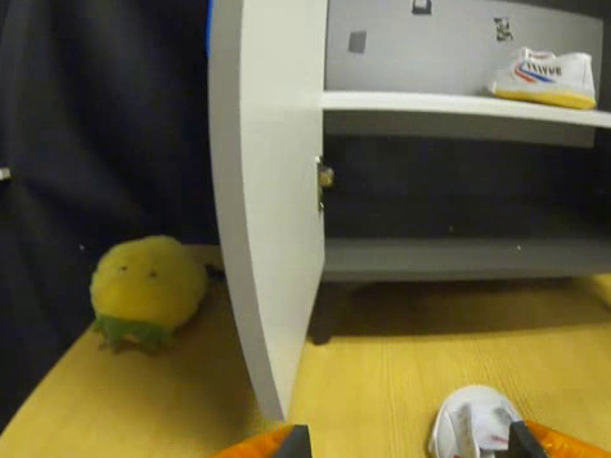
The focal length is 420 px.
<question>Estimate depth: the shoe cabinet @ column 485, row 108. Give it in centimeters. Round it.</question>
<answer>~37cm.</answer>
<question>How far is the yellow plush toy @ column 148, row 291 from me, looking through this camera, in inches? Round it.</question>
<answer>~20in.</answer>
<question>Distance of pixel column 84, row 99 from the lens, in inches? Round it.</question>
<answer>~30in.</answer>
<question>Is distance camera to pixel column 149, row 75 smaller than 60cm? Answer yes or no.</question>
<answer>No.</answer>
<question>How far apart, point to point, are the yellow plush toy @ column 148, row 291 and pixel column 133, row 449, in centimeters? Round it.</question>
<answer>~23cm.</answer>
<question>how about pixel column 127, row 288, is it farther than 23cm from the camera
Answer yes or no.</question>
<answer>Yes.</answer>
